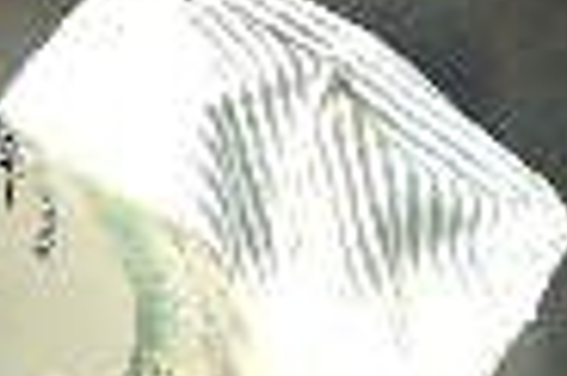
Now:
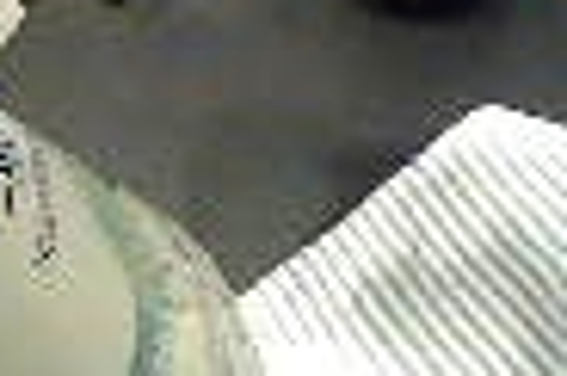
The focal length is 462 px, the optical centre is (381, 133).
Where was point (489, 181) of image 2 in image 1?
[104, 47]
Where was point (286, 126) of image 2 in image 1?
out of view
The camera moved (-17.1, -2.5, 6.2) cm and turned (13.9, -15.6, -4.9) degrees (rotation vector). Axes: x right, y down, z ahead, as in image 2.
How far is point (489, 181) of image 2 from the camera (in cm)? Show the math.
In image 1: (104, 47)
Lens distortion: too large to triangulate
Estimated depth: about 27.7 cm
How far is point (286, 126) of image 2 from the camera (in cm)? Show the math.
In image 1: out of view, so can't triangulate
Estimated depth: about 33.6 cm
